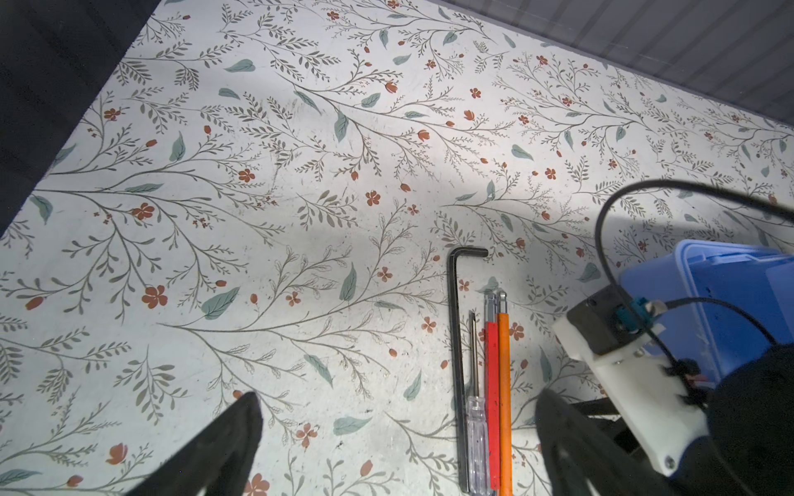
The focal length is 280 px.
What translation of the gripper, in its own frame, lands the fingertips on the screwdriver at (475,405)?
Right by 71 millimetres, down by 139 millimetres and forward by 100 millimetres.
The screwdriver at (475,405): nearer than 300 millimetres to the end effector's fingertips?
Yes.
